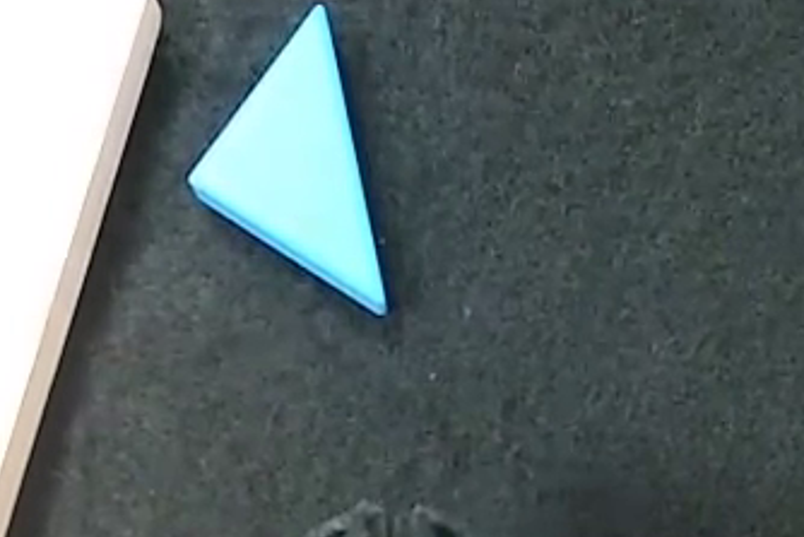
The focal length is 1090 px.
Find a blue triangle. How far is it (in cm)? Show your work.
Pixel: (280, 176)
Edges: (193, 192), (356, 158)
Apparent size = √((356 - 193)² + (192 - 158)²) = 167 px
Actual size ≈ 2.4 cm
Depth = focal length × actual size / apparent size = 1090 × 2.4 / 167 = 15.7 cm
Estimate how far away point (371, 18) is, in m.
0.172
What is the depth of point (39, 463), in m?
0.158
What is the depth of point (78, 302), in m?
0.162
